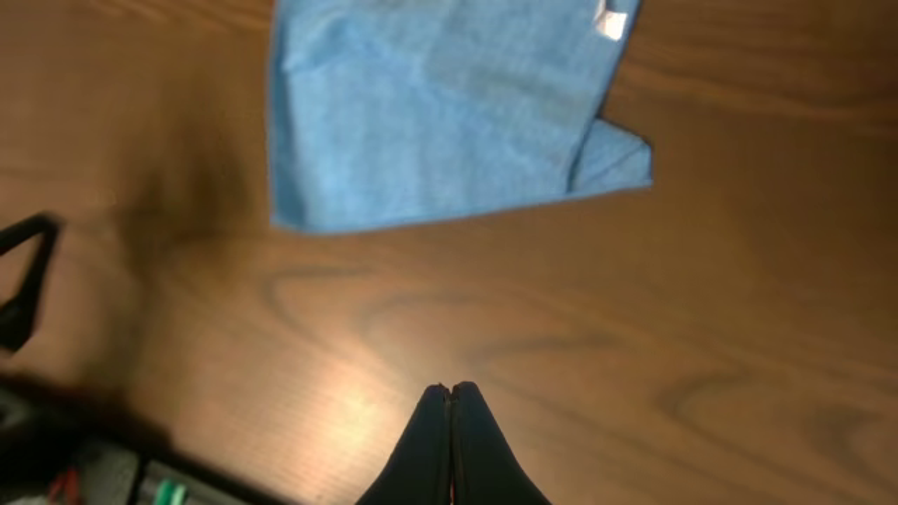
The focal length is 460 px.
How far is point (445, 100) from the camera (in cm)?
36.5
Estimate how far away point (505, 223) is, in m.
0.353
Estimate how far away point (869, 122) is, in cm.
30.4
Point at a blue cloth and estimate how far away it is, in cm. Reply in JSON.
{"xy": [438, 93], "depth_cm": 36.6}
